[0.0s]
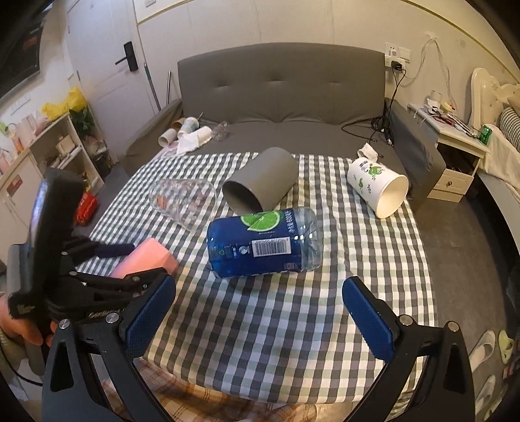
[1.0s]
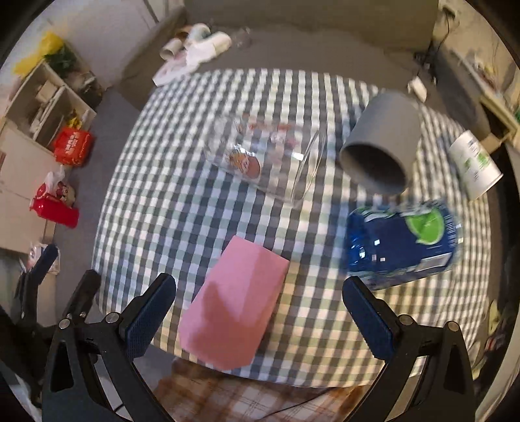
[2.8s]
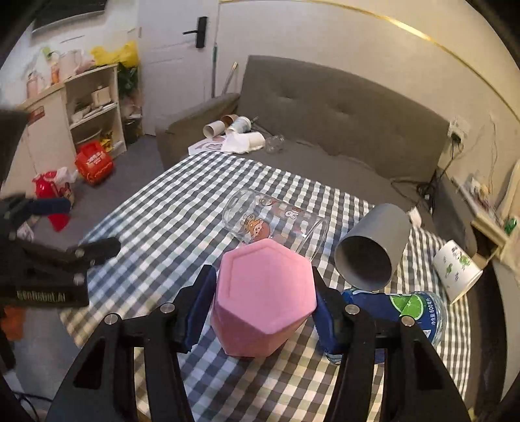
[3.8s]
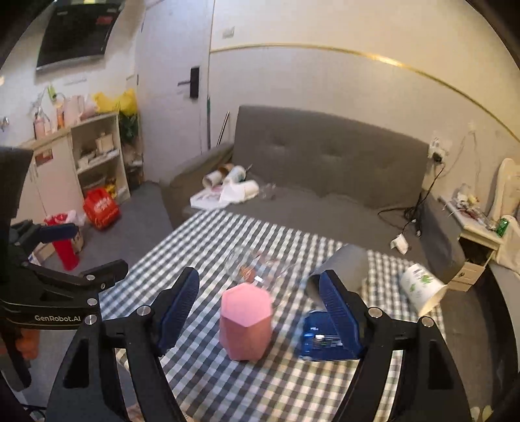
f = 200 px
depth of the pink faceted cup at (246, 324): 159 mm
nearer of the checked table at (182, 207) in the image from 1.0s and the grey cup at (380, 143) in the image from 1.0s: The grey cup
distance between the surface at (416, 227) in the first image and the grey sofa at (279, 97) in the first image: 938 mm
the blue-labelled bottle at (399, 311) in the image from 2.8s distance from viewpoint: 115 mm
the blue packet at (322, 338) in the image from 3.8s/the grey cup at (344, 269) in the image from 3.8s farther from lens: The grey cup
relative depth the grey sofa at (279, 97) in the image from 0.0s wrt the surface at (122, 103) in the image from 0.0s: -236 mm
